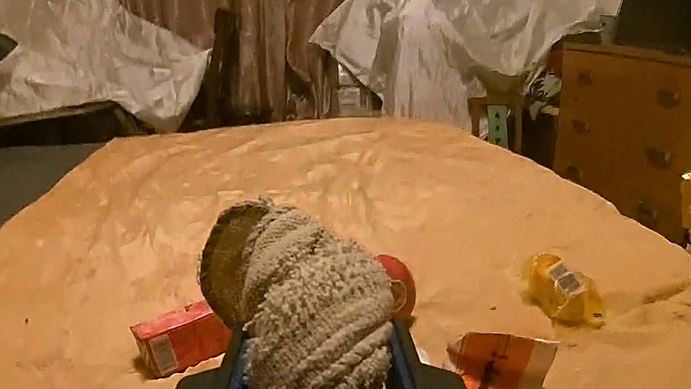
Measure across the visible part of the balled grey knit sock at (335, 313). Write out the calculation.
Actual size ~ 3.7 cm
Edge pixels: (245, 348), (393, 292)
Apparent size = sqrt((393 - 245)**2 + (348 - 292)**2) = 158 px
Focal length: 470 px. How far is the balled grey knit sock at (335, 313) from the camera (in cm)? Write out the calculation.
Depth = focal length * actual size / apparent size = 470 * 3.7 / 158 = 11.0 cm
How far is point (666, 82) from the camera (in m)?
1.099
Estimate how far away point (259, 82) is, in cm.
249.9
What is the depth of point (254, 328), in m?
0.107
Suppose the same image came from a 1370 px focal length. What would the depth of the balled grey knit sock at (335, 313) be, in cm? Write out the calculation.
Depth = focal length * actual size / apparent size = 1370 * 3.7 / 158 = 32.1 cm
